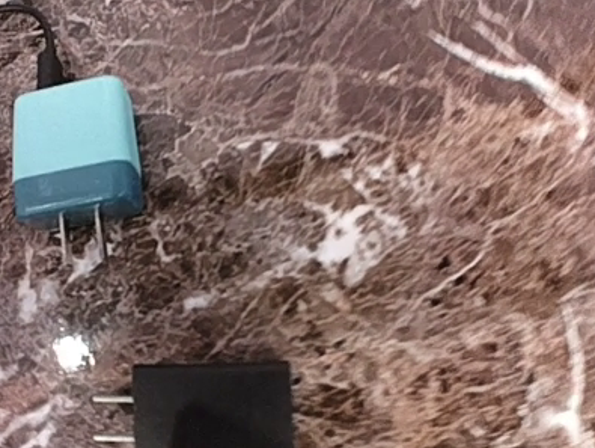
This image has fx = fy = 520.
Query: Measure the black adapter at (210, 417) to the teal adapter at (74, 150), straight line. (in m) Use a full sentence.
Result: A straight line from the black adapter at (210, 417) to the teal adapter at (74, 150) would be 0.092 meters long.
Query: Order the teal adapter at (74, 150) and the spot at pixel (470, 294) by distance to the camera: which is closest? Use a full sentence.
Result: In the depth comparison of the teal adapter at (74, 150) and the spot at pixel (470, 294), the closer one is the teal adapter at (74, 150).
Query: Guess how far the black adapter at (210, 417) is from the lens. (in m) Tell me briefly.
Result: The black adapter at (210, 417) sits 0.143 meters from the camera.
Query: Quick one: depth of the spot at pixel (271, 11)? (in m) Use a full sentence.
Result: The spot at pixel (271, 11) appears at a camera distance of 0.196 meters.
